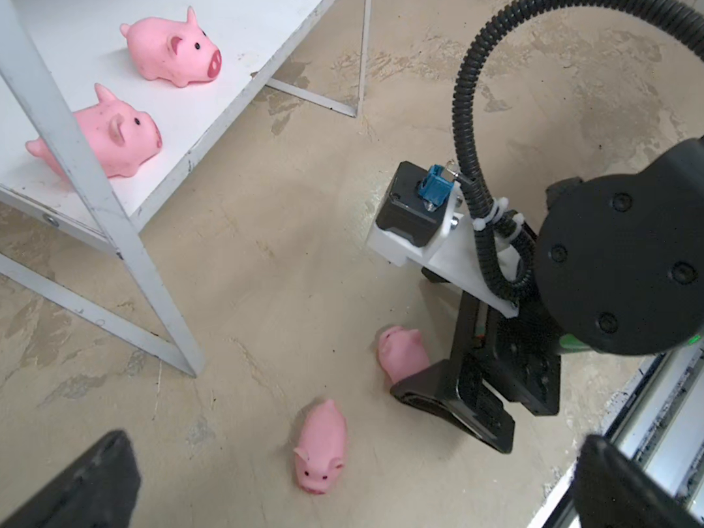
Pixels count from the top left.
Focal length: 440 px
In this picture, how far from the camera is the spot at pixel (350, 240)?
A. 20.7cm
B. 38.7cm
B
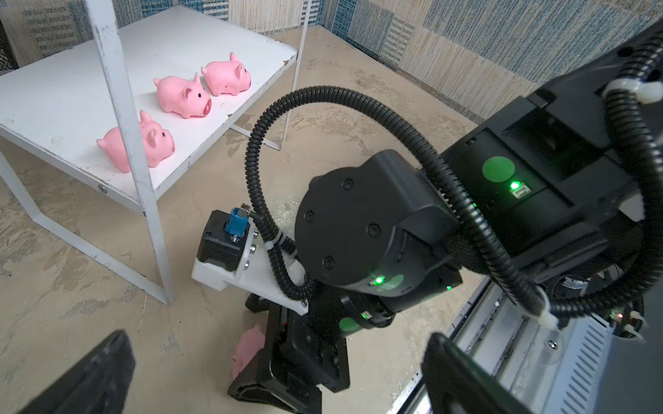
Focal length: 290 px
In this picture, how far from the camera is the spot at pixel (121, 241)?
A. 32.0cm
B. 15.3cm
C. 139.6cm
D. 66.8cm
A
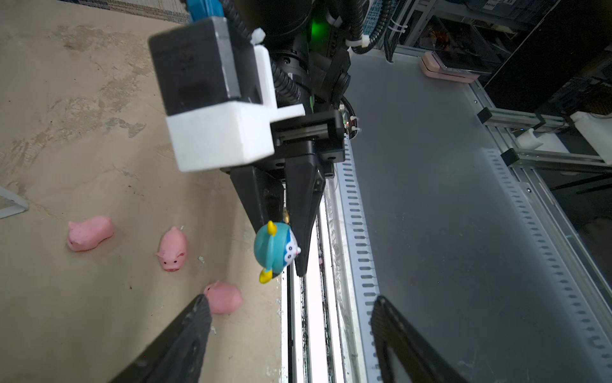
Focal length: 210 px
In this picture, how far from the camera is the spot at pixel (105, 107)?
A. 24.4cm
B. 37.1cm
B
